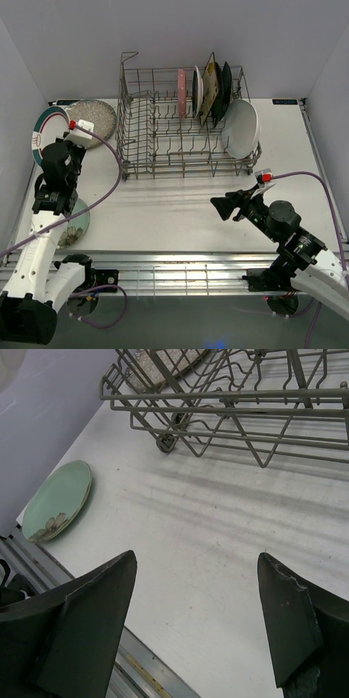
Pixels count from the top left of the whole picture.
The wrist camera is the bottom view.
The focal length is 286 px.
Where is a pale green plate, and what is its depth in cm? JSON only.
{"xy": [59, 498], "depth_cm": 61.2}
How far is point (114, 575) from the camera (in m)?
0.117
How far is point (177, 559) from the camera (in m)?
0.395
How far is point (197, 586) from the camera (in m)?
0.360
